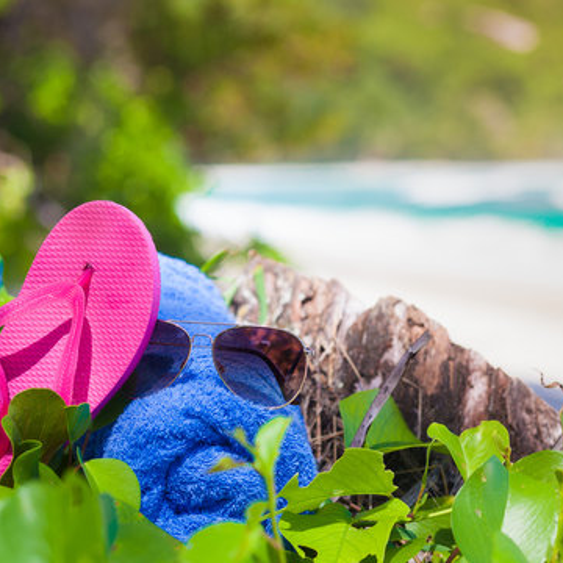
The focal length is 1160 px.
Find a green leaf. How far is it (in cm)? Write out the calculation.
Position in the image: (341, 480)
Opposite edges: (279, 494), (385, 468)
Span in the image = sqrt((385 - 279)^2 + (494 - 468)^2) = 109 px
True span: about 7.0 cm
Depth = focal length * true span / span in the image = 1160 * 7.0 / 109 = 74.5 cm
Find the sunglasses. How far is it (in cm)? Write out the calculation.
Position in the image: (232, 358)
Opposite edges: (141, 357), (305, 365)
Span in the image = sqrt((305 - 141)^2 + (365 - 357)^2) = 164 px
True span: about 12.9 cm
Depth = focal length * true span / span in the image = 1160 * 12.9 / 164 = 91.2 cm
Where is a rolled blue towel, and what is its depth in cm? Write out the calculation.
Position in the image: (197, 427)
Opposite edges: (182, 261), (204, 524)
Span in the image = sqrt((204 - 182)^2 + (524 - 261)^2) = 264 px
True span: about 19.2 cm
Depth = focal length * true span / span in the image = 1160 * 19.2 / 264 = 84.4 cm
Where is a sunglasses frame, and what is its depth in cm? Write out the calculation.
Position in the image: (215, 362)
Opposite edges: (155, 322), (308, 374)
Span in the image = sqrt((308 - 155)^2 + (374 - 322)^2) = 162 px
True span: about 13.1 cm
Depth = focal length * true span / span in the image = 1160 * 13.1 / 162 = 93.8 cm
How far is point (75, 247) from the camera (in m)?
0.914
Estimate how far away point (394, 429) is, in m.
0.888
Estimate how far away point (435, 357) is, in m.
1.015
